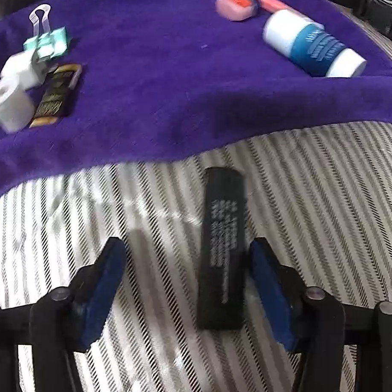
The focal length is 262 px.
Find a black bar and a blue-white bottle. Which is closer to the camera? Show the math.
Black bar: pixel (223, 246), depth ≈ 11.9 cm
Blue-white bottle: pixel (315, 45), depth ≈ 14.9 cm
Compare the depths: 11.9 < 14.9
Closer to the camera: black bar
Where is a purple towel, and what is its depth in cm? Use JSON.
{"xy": [170, 85], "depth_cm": 17.1}
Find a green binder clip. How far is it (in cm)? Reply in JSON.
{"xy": [49, 45], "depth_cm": 19.0}
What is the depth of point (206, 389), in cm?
9.0
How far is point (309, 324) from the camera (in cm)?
6.3
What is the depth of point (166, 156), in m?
0.143
